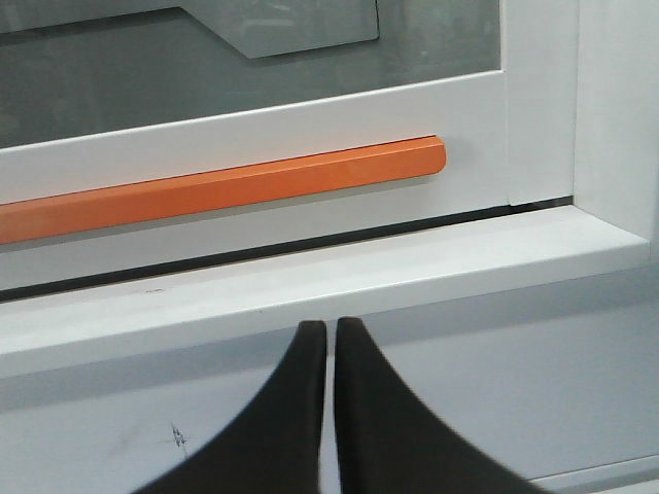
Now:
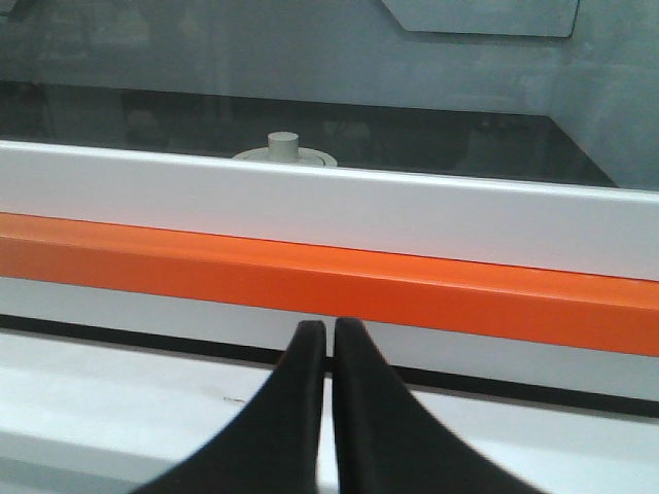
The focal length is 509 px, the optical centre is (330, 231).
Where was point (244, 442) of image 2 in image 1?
on the gripper
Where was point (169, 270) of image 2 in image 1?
[65, 213]
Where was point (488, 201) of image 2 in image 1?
[265, 115]
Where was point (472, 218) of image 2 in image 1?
[259, 129]
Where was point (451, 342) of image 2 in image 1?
[274, 217]
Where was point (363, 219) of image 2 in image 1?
[192, 148]
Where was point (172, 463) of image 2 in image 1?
[100, 335]
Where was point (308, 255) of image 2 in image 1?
[162, 180]
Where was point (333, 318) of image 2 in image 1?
[189, 216]
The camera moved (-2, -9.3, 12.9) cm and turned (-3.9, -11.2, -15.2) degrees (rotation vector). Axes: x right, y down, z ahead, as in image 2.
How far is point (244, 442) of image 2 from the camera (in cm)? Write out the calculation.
In image 1: it moves with the camera, so can't triangulate
Estimated depth ≈ 7.0 cm
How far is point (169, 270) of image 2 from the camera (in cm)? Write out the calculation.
In image 1: (65, 213)
Lens distortion: small
Corrected for the turn = (65, 213) rotated by (3.9, 11.2, 15.2) degrees = (196, 129)
Parallax in y = 129 − 270 = -141 px
Pixels from centre = 129 − 231 = -102 px
Depth = (focal length × move down − pixels from centre × move ahead) ÷ parallax = (509 × (-9.3) − (-102) × 12.9) ÷ (-141) = (-4733.7 − (-1315.8)) ÷ (-141) = -3417.9 ÷ (-141) = 24.2 cm
